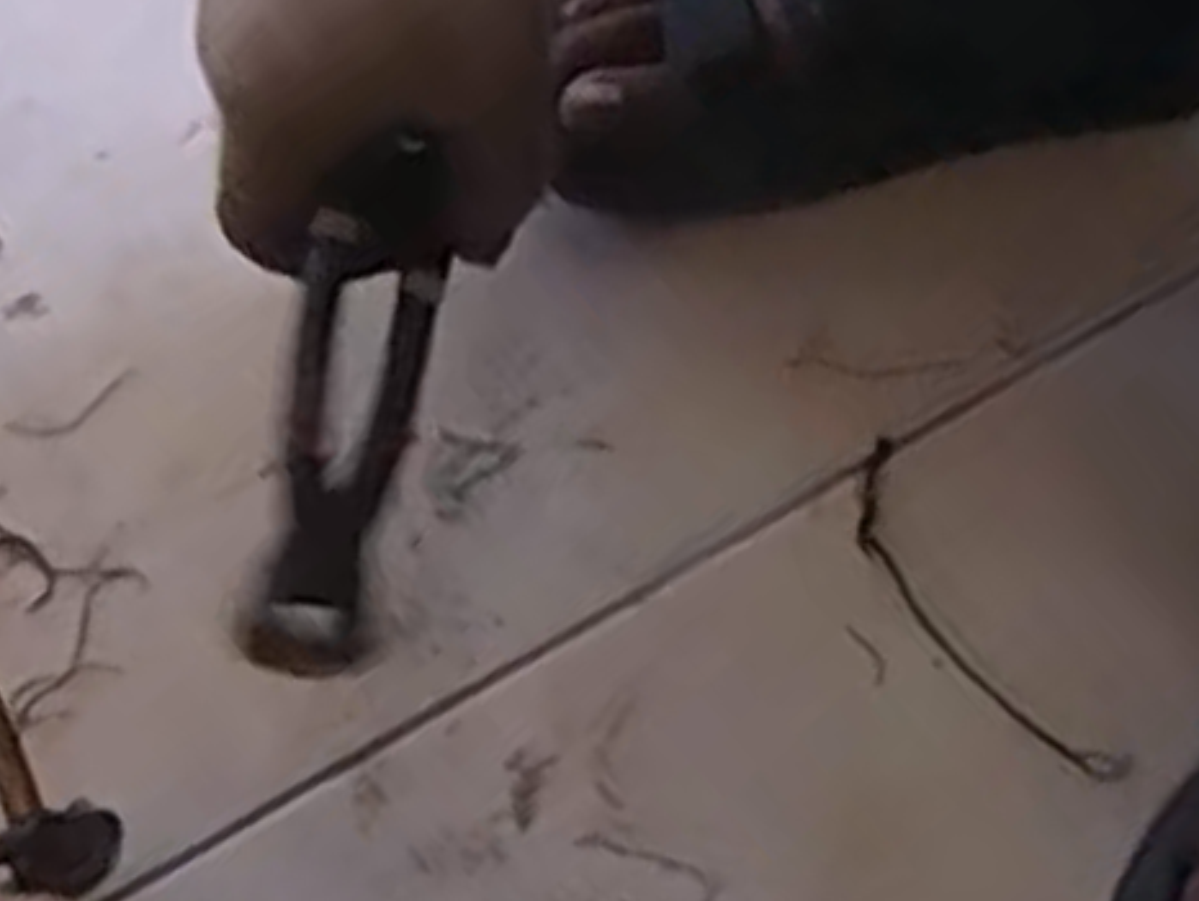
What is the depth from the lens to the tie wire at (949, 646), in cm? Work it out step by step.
Opposite edges: (865, 454), (1105, 783)
Physical size across the line of sight ~ 11.4 cm
Size in pixels = sqrt((1105 - 865)**2 + (783 - 454)**2) = 407 px
Focal length ~ 1840 px
Depth = focal length * physical size / size in pixels = 1840 * 11.4 / 407 = 51.5 cm
